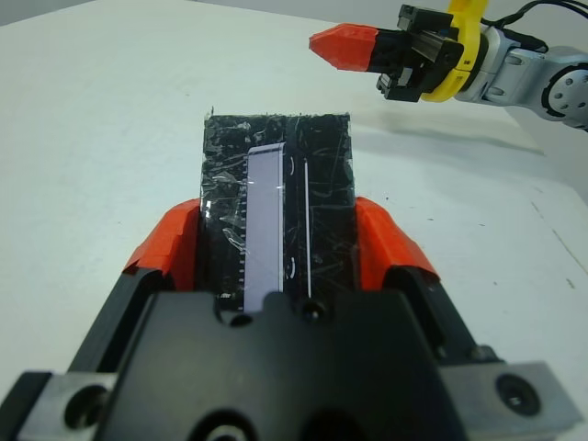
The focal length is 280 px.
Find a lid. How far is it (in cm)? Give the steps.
Position in the image: (277, 221)
Edges: (202, 213), (355, 213)
Apparent size = 355 − 202 = 153 px
True size ≈ 6.1 cm
Distance = focal length × true size ÷ apparent size = 280 × 6.1 ÷ 153 = 11.2 cm
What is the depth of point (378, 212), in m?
0.10
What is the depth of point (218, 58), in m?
0.37
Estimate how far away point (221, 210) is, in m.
0.11
